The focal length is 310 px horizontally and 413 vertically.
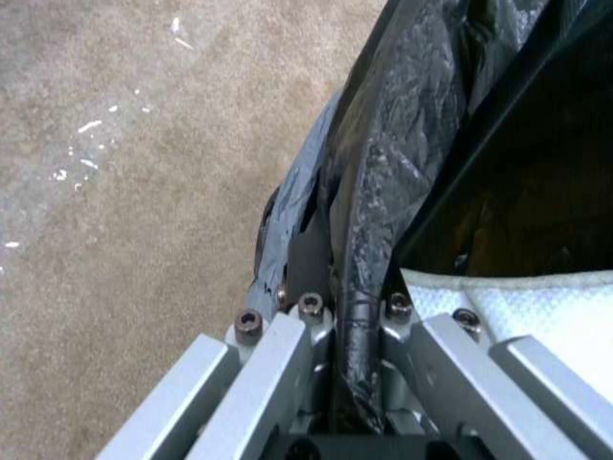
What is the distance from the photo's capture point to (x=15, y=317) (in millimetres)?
271

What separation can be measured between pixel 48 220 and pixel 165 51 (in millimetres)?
215

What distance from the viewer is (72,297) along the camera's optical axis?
0.292m

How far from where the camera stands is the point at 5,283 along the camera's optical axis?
276 mm

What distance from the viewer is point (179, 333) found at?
31.9 cm

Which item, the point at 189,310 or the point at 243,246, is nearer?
the point at 189,310

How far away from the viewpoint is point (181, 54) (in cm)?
42.2

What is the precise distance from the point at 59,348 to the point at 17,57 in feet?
0.816

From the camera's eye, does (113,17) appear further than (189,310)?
Yes

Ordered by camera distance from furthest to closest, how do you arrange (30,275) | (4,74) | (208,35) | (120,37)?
1. (208,35)
2. (120,37)
3. (4,74)
4. (30,275)

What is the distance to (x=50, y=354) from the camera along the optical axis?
273 millimetres

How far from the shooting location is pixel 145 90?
1.264ft

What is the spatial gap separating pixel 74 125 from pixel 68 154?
2.9 centimetres

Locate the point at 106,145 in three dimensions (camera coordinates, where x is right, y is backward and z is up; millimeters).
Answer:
(-225, -347, 71)

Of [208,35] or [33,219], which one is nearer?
[33,219]

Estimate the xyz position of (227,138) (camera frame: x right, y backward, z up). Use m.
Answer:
(-0.104, -0.411, 0.090)

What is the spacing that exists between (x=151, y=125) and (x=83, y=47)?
0.352 ft

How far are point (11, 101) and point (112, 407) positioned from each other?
262mm

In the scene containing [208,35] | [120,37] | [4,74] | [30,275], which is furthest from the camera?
[208,35]

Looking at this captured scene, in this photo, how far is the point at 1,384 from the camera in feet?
0.839

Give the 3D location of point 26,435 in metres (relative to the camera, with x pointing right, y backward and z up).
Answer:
(-0.230, -0.252, -0.126)

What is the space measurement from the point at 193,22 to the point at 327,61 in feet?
0.712

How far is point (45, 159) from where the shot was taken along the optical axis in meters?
0.318
